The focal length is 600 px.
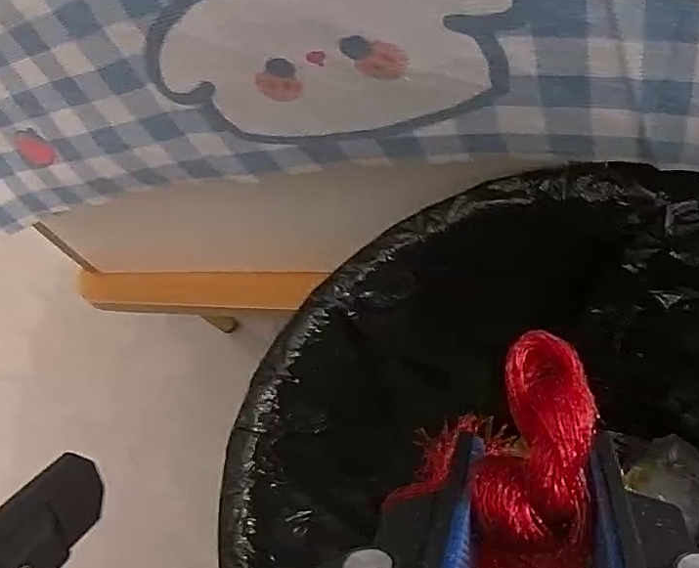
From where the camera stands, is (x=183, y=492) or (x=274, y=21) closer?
(x=274, y=21)

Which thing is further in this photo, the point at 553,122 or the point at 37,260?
the point at 37,260

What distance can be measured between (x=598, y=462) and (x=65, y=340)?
0.760 m

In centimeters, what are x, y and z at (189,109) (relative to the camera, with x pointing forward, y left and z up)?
(20.9, 6.1, 6.2)

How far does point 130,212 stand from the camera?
0.363 m

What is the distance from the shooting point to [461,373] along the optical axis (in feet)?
1.036

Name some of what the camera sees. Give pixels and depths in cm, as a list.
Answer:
- red netting [538,509]: 9.2 cm

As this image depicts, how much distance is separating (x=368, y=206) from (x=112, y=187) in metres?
0.127

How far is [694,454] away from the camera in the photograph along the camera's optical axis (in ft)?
1.072

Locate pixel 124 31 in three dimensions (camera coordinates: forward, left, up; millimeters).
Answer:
(178, 79, 80)

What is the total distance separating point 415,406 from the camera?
1.019 feet

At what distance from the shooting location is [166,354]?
640mm

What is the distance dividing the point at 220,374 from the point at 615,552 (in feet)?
1.835

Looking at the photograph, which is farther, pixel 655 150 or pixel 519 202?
pixel 519 202

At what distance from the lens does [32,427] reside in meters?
0.692

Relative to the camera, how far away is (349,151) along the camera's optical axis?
0.219 m

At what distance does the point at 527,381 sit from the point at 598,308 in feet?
0.610

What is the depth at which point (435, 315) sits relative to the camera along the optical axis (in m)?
0.277
